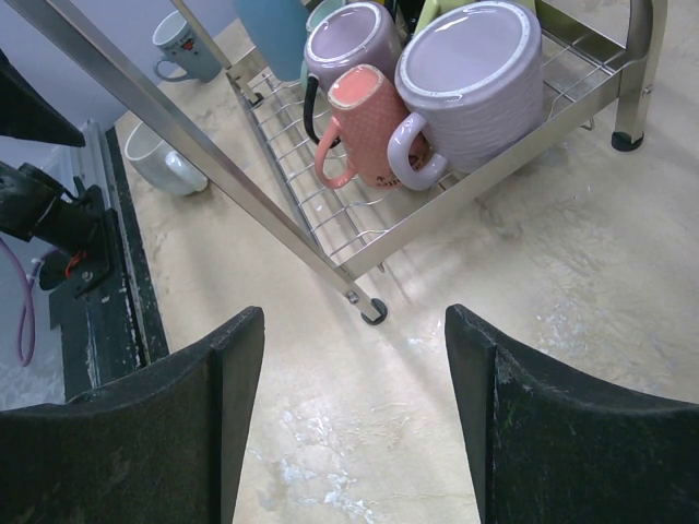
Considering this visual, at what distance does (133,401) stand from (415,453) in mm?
296

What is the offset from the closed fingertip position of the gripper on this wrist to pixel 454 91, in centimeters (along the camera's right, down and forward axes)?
(6.6, -13.2, 13.2)

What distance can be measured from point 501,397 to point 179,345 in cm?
45.2

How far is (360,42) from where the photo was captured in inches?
13.90

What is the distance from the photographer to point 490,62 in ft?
0.927

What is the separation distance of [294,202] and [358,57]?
0.186 meters

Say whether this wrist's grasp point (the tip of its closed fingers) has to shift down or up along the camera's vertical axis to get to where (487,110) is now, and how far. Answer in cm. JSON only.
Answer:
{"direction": "up", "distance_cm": 12.0}

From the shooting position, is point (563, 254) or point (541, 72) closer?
point (541, 72)

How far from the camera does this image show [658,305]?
0.987 feet

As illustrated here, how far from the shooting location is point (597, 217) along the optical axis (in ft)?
1.129

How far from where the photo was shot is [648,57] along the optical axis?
27.7 cm

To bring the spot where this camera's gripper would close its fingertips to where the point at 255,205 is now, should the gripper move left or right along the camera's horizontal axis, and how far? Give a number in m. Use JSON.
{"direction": "left", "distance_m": 0.052}

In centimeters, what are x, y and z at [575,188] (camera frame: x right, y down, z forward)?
(18.6, -6.8, 36.2)

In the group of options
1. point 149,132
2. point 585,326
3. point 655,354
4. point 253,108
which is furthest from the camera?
point 253,108

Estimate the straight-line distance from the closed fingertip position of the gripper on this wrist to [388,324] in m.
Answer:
0.236

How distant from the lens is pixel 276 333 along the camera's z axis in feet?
1.404

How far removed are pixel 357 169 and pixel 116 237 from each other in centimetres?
42.1

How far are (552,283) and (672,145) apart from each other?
0.150 meters

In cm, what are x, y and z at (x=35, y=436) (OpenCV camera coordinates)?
(-3.5, 1.8, 4.6)

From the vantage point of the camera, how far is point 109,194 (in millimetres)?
673

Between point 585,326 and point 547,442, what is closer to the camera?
point 547,442

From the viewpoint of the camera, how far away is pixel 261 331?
0.148 m

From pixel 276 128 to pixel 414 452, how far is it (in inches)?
16.93

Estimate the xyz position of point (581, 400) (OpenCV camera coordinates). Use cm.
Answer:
(3.6, 2.1, 6.8)

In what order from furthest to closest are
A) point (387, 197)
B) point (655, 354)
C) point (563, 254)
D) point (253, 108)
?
point (253, 108)
point (387, 197)
point (563, 254)
point (655, 354)

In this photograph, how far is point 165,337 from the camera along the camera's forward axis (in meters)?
0.492

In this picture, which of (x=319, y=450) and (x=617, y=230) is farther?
(x=319, y=450)
